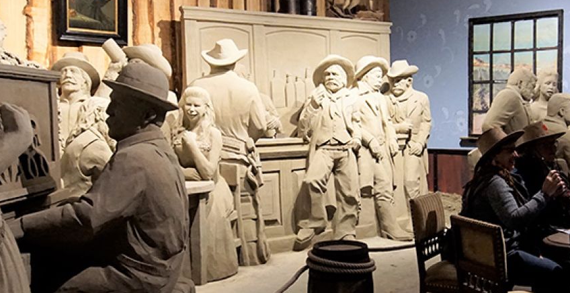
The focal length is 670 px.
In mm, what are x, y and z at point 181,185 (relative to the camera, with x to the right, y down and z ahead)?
(-521, 197, 3484)

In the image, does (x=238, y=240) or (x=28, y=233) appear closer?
(x=28, y=233)

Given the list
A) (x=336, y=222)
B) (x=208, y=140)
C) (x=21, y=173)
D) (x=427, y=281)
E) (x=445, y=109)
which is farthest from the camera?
(x=445, y=109)

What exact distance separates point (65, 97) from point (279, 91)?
2921 millimetres

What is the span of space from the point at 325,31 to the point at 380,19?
1.69 metres

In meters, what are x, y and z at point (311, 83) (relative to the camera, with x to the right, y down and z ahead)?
(0.34, -0.80, 8.60)

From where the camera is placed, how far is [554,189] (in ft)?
12.4

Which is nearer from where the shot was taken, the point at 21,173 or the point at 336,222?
the point at 21,173

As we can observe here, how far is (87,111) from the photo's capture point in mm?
5909

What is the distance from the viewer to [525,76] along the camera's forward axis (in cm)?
733

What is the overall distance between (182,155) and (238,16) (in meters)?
2.48

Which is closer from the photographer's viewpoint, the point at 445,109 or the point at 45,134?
the point at 45,134

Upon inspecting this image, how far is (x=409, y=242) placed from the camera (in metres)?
7.61

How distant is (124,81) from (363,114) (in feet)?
15.2

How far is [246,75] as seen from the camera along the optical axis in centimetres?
788

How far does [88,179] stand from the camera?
18.7ft

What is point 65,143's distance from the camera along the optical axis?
19.1 ft

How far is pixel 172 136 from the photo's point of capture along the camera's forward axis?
20.4 ft

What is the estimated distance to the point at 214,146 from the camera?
241 inches

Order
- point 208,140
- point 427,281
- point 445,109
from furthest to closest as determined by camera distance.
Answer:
point 445,109
point 208,140
point 427,281

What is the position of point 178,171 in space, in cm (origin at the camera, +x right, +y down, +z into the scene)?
(-54, 12, 349)

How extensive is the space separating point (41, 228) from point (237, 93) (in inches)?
153

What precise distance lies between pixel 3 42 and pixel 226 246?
8.55 feet
